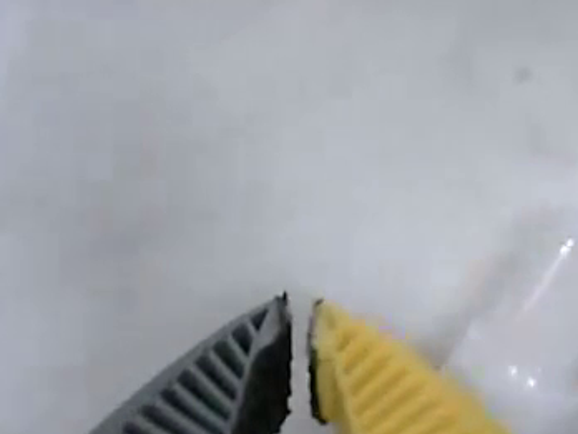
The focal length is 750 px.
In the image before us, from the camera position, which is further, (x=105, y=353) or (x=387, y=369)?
(x=105, y=353)

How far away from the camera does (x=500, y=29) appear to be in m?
0.126

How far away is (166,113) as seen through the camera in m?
0.146

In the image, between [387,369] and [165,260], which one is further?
[165,260]

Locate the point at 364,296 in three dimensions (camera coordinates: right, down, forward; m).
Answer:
(0.016, 0.016, 0.153)

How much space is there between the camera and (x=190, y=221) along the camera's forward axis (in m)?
0.155

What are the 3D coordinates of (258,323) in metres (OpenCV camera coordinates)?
(-0.005, 0.018, 0.125)

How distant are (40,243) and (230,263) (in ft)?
0.136

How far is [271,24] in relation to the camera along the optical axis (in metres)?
0.135

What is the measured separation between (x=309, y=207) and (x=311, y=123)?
17 mm

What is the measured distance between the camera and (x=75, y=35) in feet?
0.473

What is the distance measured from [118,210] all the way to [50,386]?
0.050 m

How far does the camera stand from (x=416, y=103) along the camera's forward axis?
0.439 feet

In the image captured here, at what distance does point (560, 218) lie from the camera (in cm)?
13.6

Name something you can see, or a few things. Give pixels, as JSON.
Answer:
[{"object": "small clear cap", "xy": [552, 296]}]

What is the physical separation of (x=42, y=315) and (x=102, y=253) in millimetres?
23

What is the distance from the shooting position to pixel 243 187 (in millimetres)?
149
